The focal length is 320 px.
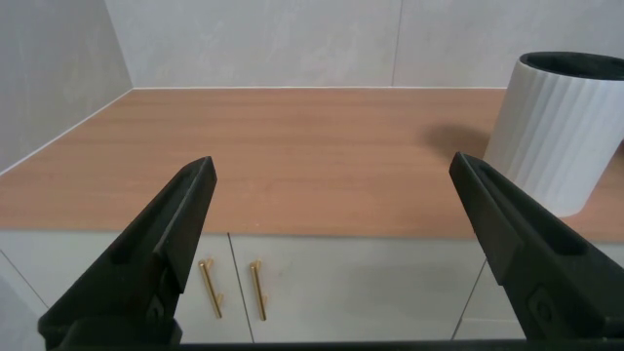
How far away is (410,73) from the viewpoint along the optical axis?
0.92 m

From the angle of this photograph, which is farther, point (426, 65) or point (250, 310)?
point (426, 65)

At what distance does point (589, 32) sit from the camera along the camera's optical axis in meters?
0.83

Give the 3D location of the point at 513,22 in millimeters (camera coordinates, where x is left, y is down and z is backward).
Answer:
(-529, -413, -826)

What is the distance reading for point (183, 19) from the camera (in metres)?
0.86

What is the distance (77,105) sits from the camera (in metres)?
0.74

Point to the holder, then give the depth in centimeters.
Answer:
(561, 132), 38.6 centimeters

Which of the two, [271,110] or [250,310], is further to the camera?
[271,110]

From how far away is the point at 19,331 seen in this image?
2.049 feet

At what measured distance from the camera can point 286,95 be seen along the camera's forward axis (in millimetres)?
901

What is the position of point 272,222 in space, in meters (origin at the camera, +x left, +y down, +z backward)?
(0.057, 0.062, -0.456)

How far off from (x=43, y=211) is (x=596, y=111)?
770mm

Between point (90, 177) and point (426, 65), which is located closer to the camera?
point (90, 177)

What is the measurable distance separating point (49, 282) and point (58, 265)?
0.07 meters

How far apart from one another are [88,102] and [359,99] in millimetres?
688

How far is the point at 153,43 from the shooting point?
90.2 cm

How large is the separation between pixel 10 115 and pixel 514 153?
34.52 inches

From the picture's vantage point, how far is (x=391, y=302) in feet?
1.85
